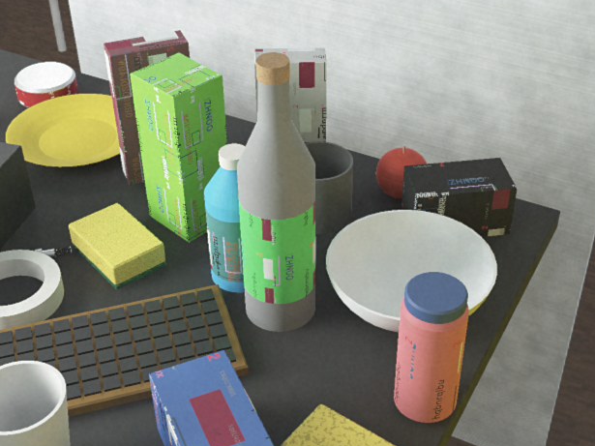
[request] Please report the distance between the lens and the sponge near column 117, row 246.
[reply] About 1.05 metres
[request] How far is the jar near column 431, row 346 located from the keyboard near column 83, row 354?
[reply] About 0.36 metres
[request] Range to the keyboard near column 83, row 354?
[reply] About 0.95 metres
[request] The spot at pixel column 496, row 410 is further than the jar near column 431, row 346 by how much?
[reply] About 1.04 metres
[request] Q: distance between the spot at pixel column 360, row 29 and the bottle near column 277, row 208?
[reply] About 0.70 metres
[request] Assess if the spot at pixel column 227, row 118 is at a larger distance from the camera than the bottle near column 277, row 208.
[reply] Yep
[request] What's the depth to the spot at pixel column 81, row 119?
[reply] About 1.32 metres
